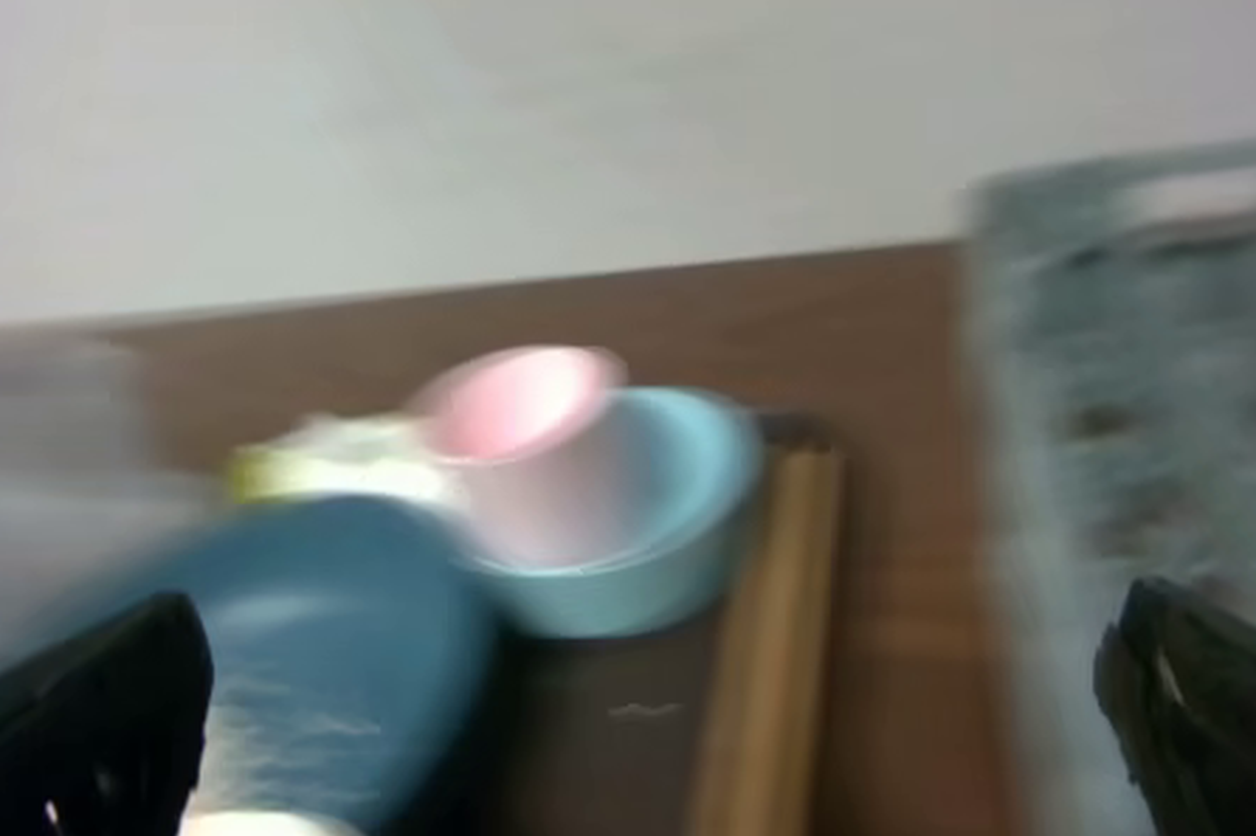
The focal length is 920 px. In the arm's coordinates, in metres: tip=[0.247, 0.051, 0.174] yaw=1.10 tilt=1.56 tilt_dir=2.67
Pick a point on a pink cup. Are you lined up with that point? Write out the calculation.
Pink cup: pixel (533, 387)
Going straight down, the gripper lands: below the image
Error right in the image ≈ -0.072 m
Error up in the image ≈ 0.252 m
Image right, in the arm's axes = (cos(yaw), sin(yaw)) = (cos(1.10), sin(1.10)) = (0.454, 0.891)
Image up, in the arm's axes = (-sin(yaw), cos(yaw)) = (-0.891, 0.454)
Move = error right × image right + error up × image up = -0.072 × (0.454, 0.891) + 0.252 × (-0.891, 0.454) = (-0.257, 0.050) m
Goal = tip + move = (0.247, 0.051) + (-0.257, 0.050) = (-0.010, 0.101) m
Distance to move = √((-0.257)² + 0.050²) = 0.262 m
Lined up (within 0.02 m)? 0.262 ≥ 0.02, so no
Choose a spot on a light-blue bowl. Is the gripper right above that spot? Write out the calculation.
Light-blue bowl: pixel (623, 598)
Going straight down, the gripper lands: below the image
Error right in the image ≈ -0.050 m
Error up in the image ≈ 0.191 m
Image right, in the arm's axes = (cos(yaw), sin(yaw)) = (cos(1.10), sin(1.10)) = (0.454, 0.891)
Image up, in the arm's axes = (-sin(yaw), cos(yaw)) = (-0.891, 0.454)
Move = error right × image right + error up × image up = -0.050 × (0.454, 0.891) + 0.191 × (-0.891, 0.454) = (-0.193, 0.042) m
Goal = tip + move = (0.247, 0.051) + (-0.193, 0.042) = (0.054, 0.093) m
Distance to move = √((-0.193)² + 0.042²) = 0.198 m
Lined up (within 0.02 m)? 0.198 ≥ 0.02, so no
